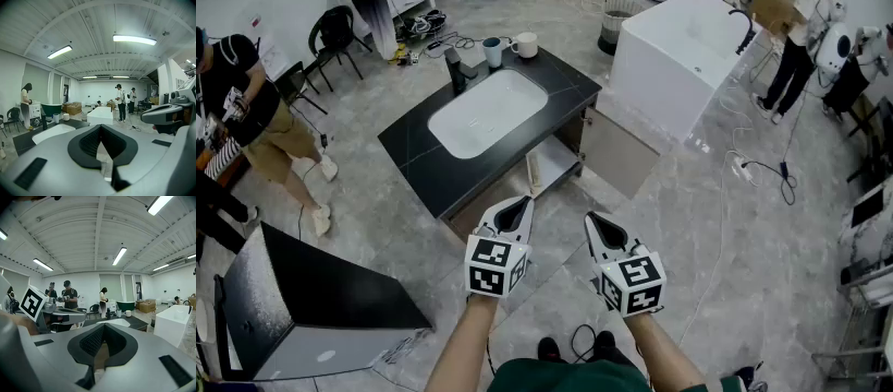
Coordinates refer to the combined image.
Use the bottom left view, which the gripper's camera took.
[request] What's the camera depth reading for the mug at [128, 314]?
[reply] 85cm
[request] Identify the one closer to the camera: the spot at pixel [137, 308] or the spot at pixel [55, 320].
[reply] the spot at pixel [55, 320]
[request] Along the viewing direction, how far away is the spot at pixel [124, 269]?
[reply] 339cm
[request] Is the spot at pixel [115, 256] nearer the camera than the spot at pixel [122, 284], or is it the reverse?
[reply] the spot at pixel [115, 256]
[request] Which one is closer up, the spot at pixel [122, 297] or the spot at pixel [139, 308]?
[reply] the spot at pixel [139, 308]
